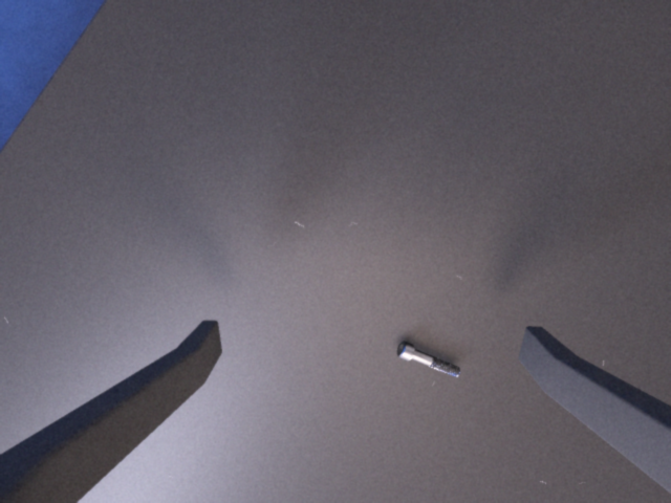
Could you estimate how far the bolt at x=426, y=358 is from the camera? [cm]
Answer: 14.4 centimetres
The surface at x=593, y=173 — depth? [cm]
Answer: 11.9 centimetres
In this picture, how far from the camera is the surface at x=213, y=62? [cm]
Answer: 10.9 centimetres
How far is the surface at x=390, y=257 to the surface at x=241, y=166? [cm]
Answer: 6.9 centimetres
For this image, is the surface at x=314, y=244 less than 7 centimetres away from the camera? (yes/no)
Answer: no
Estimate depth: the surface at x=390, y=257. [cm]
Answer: 13.3 centimetres
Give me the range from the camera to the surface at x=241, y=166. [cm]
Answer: 12.2 centimetres
